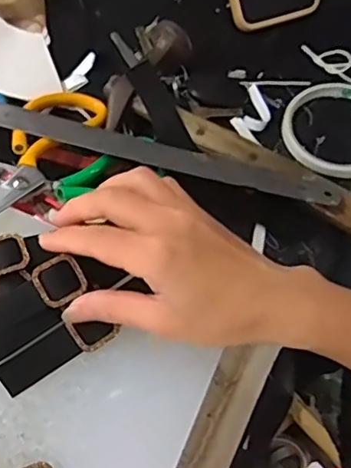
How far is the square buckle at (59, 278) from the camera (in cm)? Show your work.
Edges: (38, 294), (80, 267)
Actual size ≈ 3.0 cm
Size in the image = √((80 − 38)² + (294 − 267)²) = 50 px
Focal length ≈ 560 px
Depth = focal length × actual size / size in the image = 560 × 3.0 / 50 = 33.6 cm
